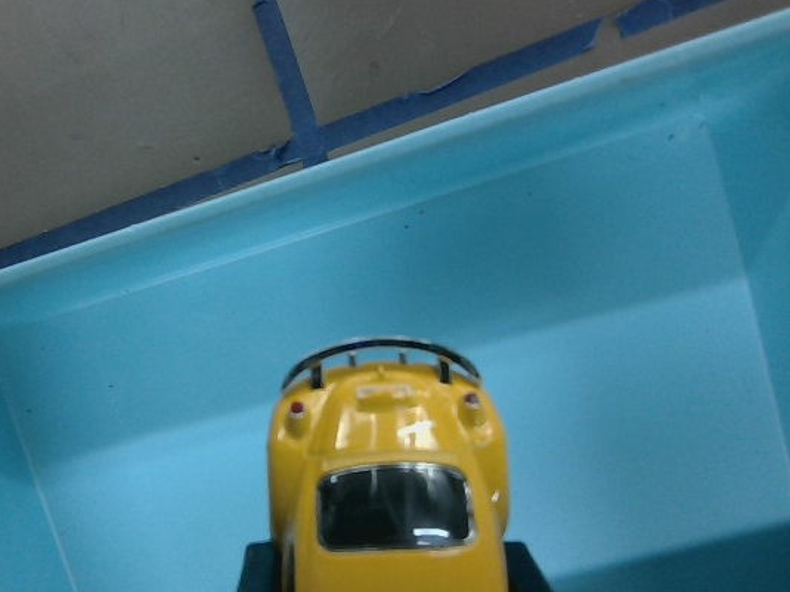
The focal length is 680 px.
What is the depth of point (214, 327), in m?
0.275
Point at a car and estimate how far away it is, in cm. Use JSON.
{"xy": [389, 476], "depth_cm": 11.7}
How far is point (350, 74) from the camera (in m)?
0.257
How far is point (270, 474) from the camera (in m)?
0.133
